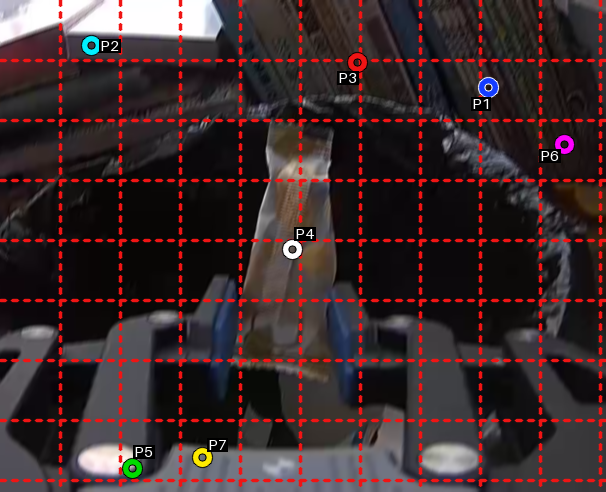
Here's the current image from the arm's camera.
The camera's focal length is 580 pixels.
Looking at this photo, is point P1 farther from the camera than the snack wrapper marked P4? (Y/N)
Y

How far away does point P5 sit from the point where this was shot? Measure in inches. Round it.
2 in

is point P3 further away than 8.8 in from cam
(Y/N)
Y

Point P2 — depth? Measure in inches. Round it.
14 in

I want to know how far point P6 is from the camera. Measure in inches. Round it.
16 in

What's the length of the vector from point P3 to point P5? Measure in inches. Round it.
14 in

